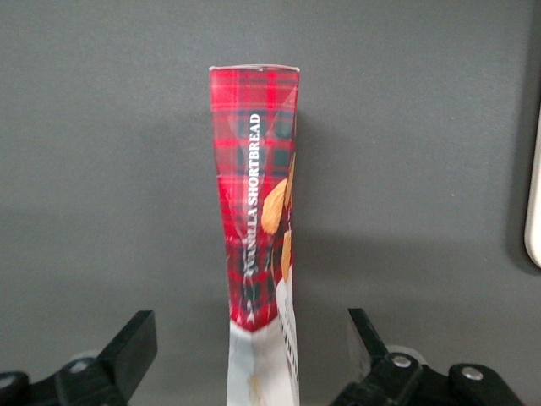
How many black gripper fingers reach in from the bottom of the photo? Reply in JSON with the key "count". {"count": 2}
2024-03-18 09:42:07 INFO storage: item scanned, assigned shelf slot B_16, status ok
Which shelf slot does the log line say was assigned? The assigned shelf slot was B_16.
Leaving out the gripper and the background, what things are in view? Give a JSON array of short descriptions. ["tall vanilla shortbread package", "pale object with a rounded corner at the right edge"]
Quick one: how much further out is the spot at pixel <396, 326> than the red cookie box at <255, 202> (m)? 0.126 m
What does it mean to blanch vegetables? Boil them briefly, then chill in cold water.
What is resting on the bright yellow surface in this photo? The surface is grey, not yellow.
